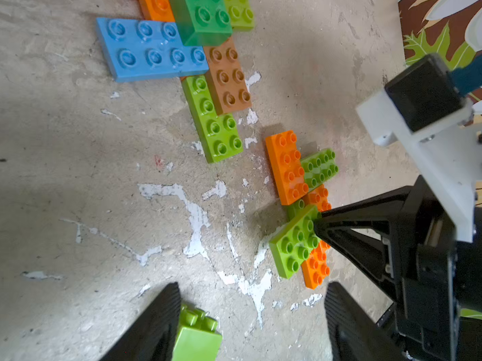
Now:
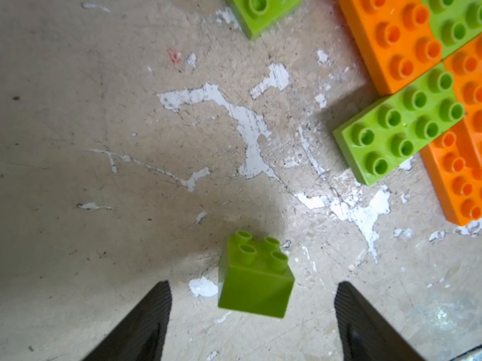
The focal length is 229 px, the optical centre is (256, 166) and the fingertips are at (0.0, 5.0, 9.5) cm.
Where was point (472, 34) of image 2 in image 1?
[317, 184]
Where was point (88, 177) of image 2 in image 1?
[47, 244]
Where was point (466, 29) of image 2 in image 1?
[316, 182]
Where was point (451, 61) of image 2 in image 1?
[310, 195]
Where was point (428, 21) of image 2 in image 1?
[303, 175]
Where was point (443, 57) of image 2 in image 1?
[307, 192]
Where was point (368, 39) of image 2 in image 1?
[280, 177]
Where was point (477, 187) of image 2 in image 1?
[319, 264]
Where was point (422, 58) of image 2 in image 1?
[300, 191]
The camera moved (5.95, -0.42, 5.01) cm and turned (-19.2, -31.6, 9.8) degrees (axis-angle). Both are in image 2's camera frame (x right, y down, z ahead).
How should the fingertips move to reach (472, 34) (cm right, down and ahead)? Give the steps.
Match in image 1: (317, 184)
Lens distortion: small, but non-square pixels can throw off triangulation
Depth ~ 11.6 cm
Right of the camera ~ 11.0 cm
Down from the camera ~ -6.3 cm
From the fingertips = (right, down, depth) - fingertips = (11.0, -6.3, 11.6) - (0.0, 5.0, 9.5) = (11.0, -11.3, 2.1) cm
If I closed now, would that point be between the fingertips? no
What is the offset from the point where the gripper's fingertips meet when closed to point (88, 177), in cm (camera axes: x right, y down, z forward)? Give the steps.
Match in image 1: (47, 244)
Lens distortion: small
With the camera's turn undone = (47, 244) rotated by (19.2, 31.6, -9.8) degrees = (223, 170)
Parallax in x = 223 - 88 = 135 px
Pixels from centre = 223 - 256 = -33 px
Depth = (focal length * move right - pixels from centre * move ahead) / parallax = (229 * 5.95 - (-33) * 5.01) / 135 = (1362.55 - (-165.33)) / 135 = 1527.88 / 135 = 11.3 cm
Right of the camera = (x - centre x) * depth / focal length = (88 - 256) * 11.3 / 229 = -8.3 cm
Down from the camera = (y - centre y) * depth / focal length = (177 - 166) * 11.3 / 229 = 0.5 cm
From the fingertips = (right, down, depth) - fingertips = (-8.3, 0.5, 11.3) - (0.0, 5.0, 9.5) = (-8.3, -4.5, 1.8) cm
If I closed now, would that point be between the fingertips? no
